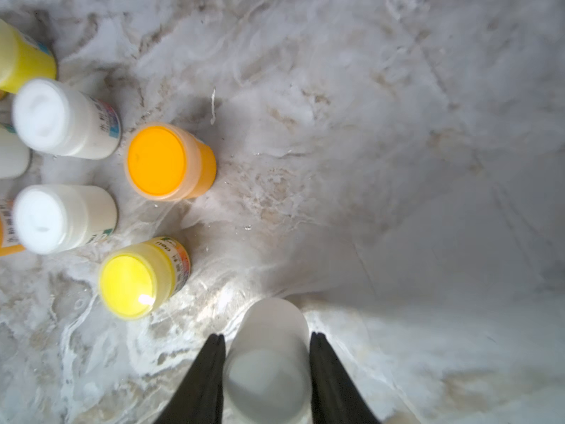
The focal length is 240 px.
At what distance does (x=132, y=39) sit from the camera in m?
0.13

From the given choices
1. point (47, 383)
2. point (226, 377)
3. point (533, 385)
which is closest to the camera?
point (226, 377)

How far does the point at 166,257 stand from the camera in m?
0.12

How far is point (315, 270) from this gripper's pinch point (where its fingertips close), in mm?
51

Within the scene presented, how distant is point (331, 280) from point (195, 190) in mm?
87

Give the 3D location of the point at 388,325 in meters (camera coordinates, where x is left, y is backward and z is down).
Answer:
(-0.058, -0.135, 0.058)

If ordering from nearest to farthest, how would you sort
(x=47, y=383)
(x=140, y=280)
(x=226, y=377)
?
(x=226, y=377) < (x=140, y=280) < (x=47, y=383)

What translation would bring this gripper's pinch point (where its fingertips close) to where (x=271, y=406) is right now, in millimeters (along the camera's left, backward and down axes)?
(-2, 17, 9)

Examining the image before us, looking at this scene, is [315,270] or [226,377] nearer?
[226,377]

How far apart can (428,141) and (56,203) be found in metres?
0.19

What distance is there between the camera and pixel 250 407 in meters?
0.08

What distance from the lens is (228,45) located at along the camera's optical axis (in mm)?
130

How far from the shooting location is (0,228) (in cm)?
13.0

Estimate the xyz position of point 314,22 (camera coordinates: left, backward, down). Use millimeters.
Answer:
(-16, -126, -93)

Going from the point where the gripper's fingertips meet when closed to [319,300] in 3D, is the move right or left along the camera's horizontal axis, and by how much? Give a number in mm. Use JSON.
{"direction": "right", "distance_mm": 26}

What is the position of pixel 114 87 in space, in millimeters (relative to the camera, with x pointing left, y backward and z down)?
(103, -138, -71)

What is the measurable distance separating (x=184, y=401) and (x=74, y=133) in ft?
0.41

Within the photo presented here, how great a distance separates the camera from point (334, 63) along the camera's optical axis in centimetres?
12.6

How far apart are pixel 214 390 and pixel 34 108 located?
14.5cm

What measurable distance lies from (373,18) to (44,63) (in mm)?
188

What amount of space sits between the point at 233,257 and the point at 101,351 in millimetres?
113

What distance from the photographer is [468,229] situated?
0.13m

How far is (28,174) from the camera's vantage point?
0.15 metres

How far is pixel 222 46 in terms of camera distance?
13.0cm

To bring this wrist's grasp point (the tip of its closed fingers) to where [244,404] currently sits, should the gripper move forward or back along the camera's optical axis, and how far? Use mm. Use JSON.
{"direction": "back", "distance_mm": 17}

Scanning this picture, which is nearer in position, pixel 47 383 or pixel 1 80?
pixel 1 80
